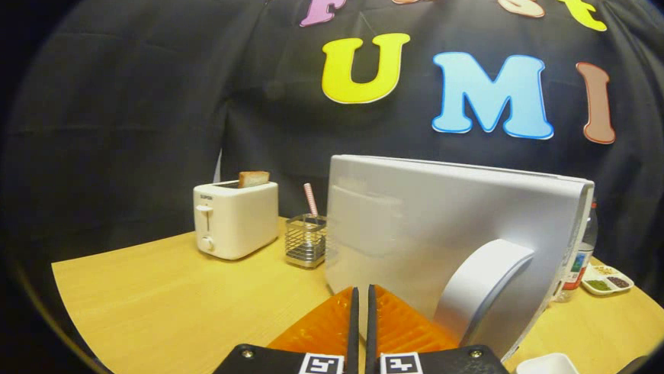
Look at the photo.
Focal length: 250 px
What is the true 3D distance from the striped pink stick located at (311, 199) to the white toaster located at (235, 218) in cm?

18.1 cm

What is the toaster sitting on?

A light wooden table

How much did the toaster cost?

I can't tell the toaster's price from the photo.

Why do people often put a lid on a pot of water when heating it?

To make it boil faster

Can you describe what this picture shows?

A gripper with orange fingers faces a large white object with a curved handle on a wooden table, with a toaster nearby and colorful letters on a black curtain behind.

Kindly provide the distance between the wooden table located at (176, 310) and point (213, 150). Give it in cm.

81.2 cm

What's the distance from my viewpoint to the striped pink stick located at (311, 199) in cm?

56.9 cm

